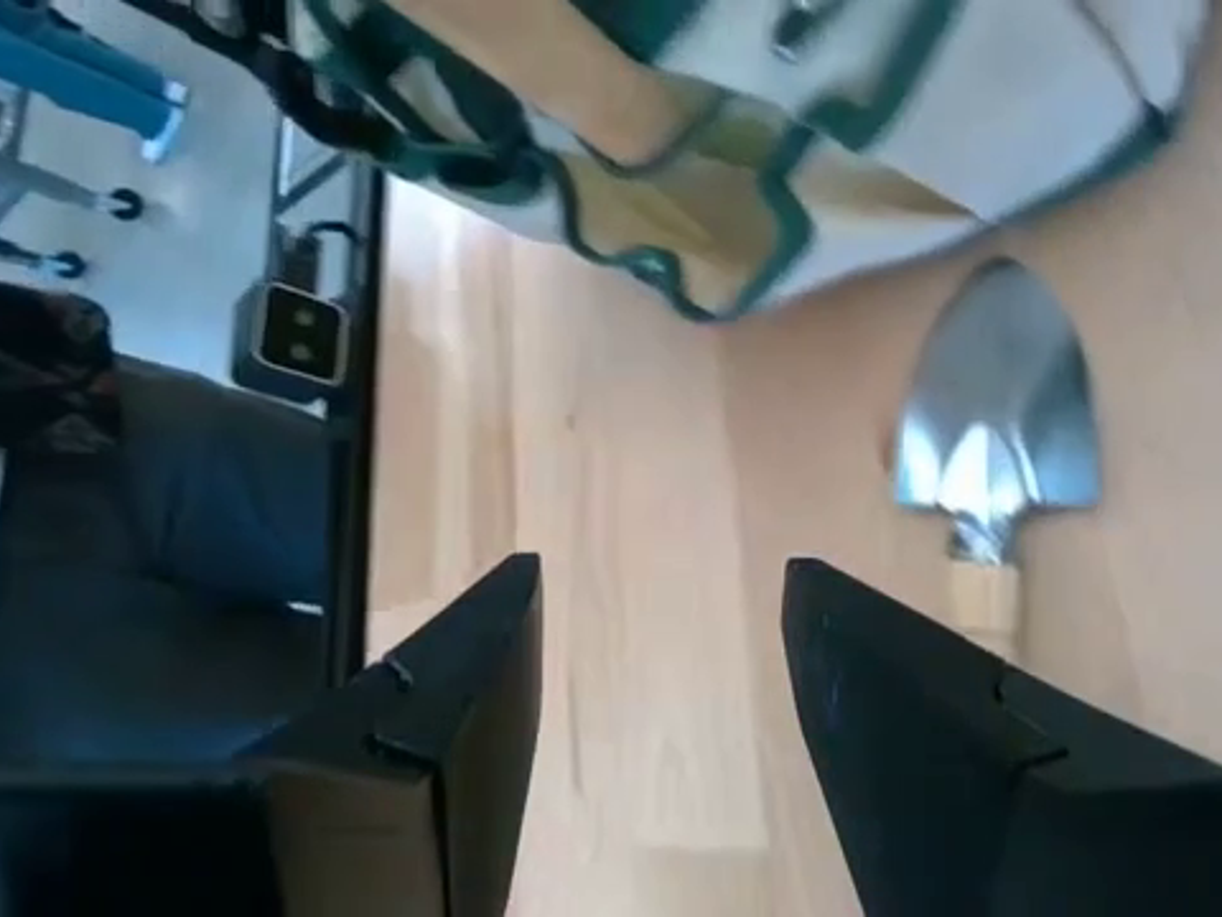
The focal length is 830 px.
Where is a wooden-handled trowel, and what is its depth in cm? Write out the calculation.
Location: (996, 462)
Endpoints: (907, 408), (1093, 503)
Apparent span = √((1093 - 907)² + (503 - 408)²) = 209 px
Physical span ≈ 5.0 cm
Depth = focal length · physical span / apparent span = 830 · 5.0 / 209 = 19.9 cm
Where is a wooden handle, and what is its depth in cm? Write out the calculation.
Location: (986, 612)
Endpoints: (953, 612), (1019, 612)
Apparent span = 1019 - 953 = 66 px
Physical span ≈ 1.5 cm
Depth = focal length · physical span / apparent span = 830 · 1.5 / 66 = 18.9 cm
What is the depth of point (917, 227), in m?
0.190
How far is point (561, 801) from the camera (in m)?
0.271
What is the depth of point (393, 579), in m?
0.355
